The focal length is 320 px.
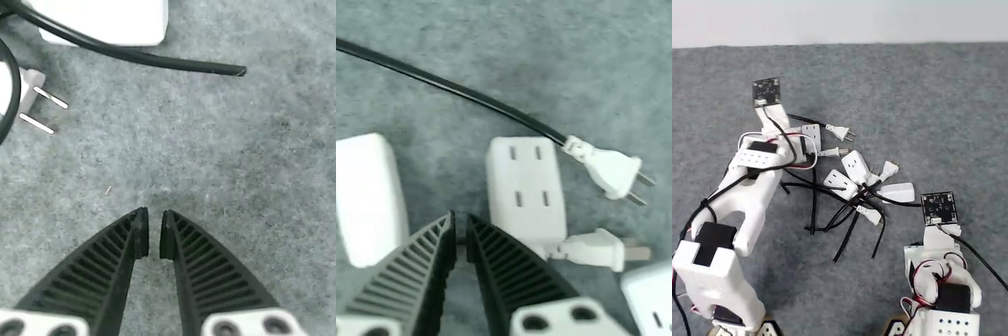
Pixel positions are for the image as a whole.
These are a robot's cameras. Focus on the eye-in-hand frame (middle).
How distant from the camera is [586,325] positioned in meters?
0.071

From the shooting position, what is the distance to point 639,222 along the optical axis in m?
0.181

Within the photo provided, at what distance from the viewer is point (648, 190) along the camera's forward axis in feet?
0.612

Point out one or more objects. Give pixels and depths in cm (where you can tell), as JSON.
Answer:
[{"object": "plain white block", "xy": [361, 197], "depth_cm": 12.0}, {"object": "white outlet block", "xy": [526, 187], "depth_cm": 13.7}, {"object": "black cable", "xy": [611, 170]}]

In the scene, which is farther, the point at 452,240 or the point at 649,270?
the point at 649,270

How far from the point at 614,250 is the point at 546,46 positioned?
120 mm

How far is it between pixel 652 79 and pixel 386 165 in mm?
170

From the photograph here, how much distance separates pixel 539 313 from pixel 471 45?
14.5cm

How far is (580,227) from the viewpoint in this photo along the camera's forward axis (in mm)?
170

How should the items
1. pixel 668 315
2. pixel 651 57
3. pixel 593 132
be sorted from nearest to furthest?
pixel 668 315 < pixel 593 132 < pixel 651 57

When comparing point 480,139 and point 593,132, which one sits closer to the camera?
point 480,139

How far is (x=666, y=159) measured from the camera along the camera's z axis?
0.195 meters

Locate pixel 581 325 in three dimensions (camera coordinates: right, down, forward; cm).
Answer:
(1.7, 3.5, 7.1)

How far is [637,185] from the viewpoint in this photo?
185mm

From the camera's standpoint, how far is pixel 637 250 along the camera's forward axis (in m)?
0.165

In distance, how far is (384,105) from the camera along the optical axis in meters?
0.154

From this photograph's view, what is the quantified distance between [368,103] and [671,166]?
0.572ft

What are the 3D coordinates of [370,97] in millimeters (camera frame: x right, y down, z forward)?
(-66, -35, 153)
